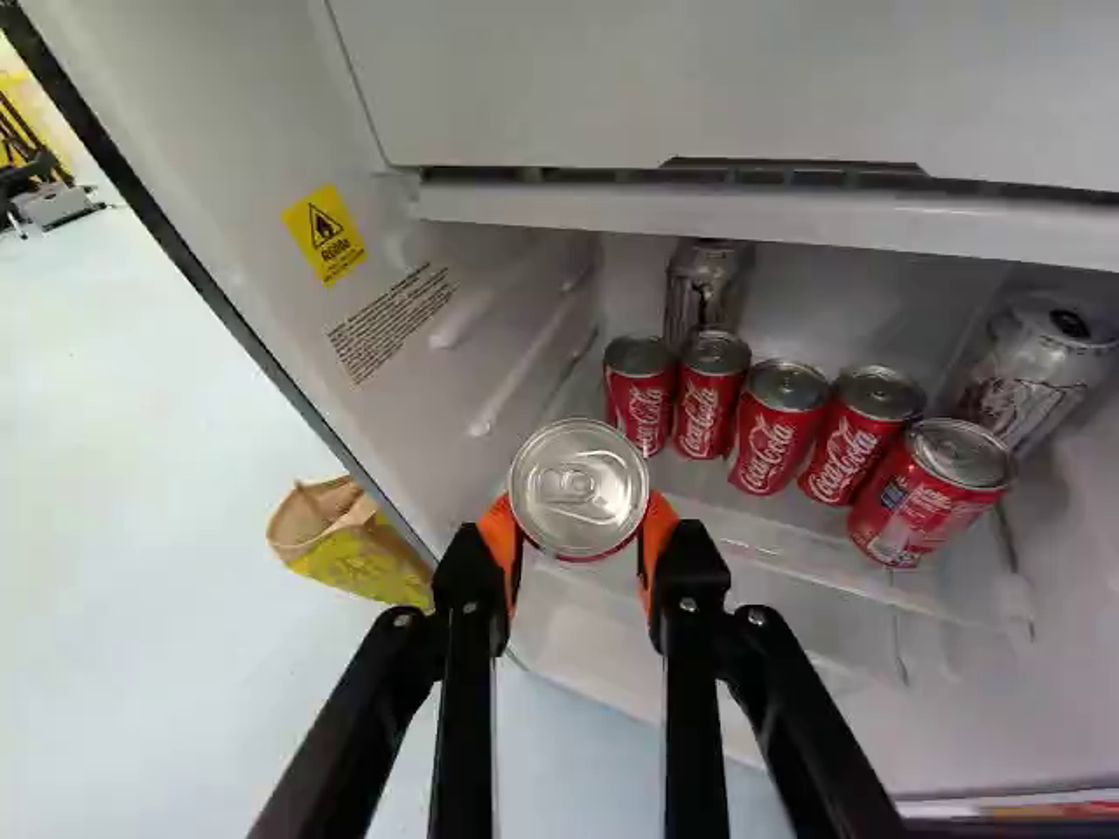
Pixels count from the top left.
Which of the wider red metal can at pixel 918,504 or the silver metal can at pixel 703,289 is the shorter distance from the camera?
the wider red metal can
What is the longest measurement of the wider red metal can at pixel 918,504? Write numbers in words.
one hundred eleven millimetres
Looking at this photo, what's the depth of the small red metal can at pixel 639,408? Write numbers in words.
three hundred thirty millimetres
